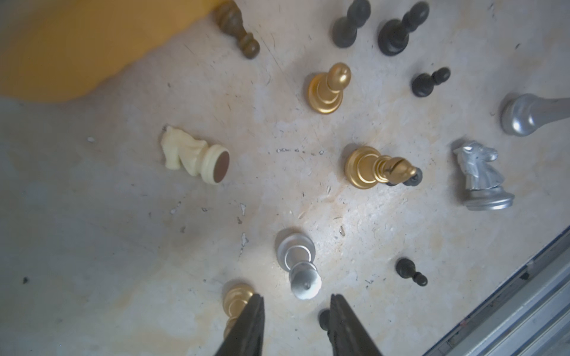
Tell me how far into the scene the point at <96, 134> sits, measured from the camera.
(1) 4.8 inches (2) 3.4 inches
(1) 4.8 inches
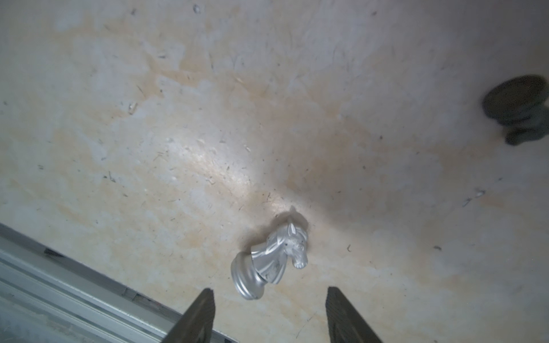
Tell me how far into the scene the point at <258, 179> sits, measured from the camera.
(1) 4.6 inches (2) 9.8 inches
(1) 4.6 inches
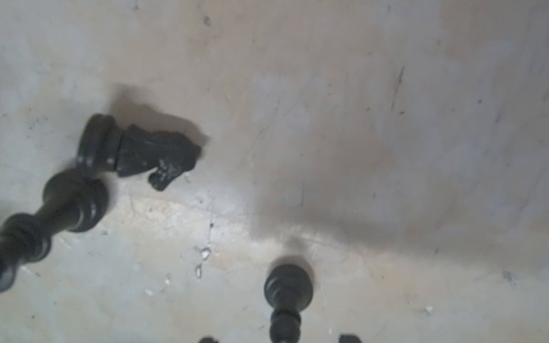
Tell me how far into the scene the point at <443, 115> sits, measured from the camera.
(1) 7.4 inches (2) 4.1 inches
(2) 4.1 inches
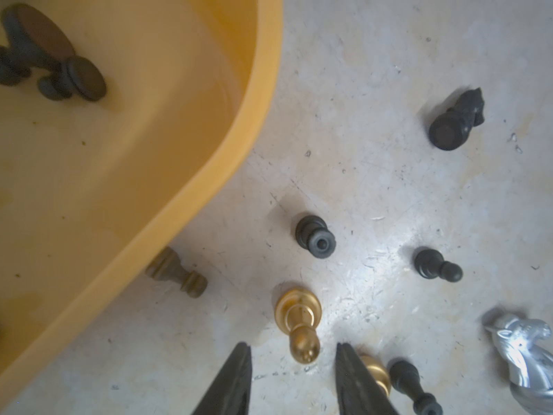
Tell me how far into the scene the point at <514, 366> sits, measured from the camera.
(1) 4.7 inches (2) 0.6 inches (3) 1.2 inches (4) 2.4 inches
(1) 4.7 inches
